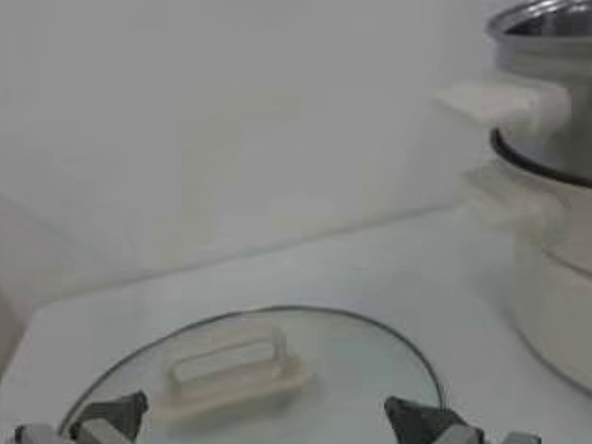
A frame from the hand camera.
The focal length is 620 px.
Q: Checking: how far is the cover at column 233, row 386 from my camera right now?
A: 413 millimeters
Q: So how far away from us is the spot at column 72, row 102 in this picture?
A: 598 millimeters
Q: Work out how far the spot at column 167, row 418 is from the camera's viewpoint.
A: 440 millimeters
